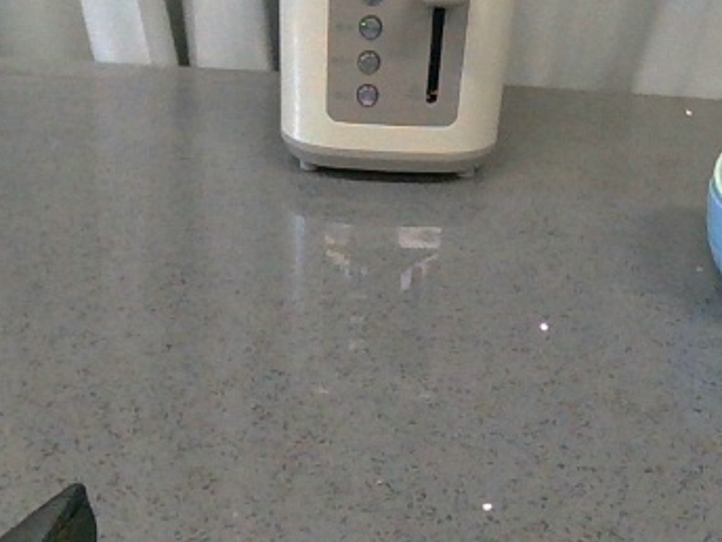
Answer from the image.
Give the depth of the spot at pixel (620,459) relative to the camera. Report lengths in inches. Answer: Close to 13.1in.
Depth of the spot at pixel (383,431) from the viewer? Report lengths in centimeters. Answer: Around 34.3cm.
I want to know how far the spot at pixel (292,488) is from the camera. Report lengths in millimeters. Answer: The depth is 310mm.
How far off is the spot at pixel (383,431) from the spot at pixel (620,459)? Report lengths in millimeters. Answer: Best guess: 96mm.
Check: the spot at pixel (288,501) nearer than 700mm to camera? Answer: yes
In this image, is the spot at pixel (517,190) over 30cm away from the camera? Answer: yes
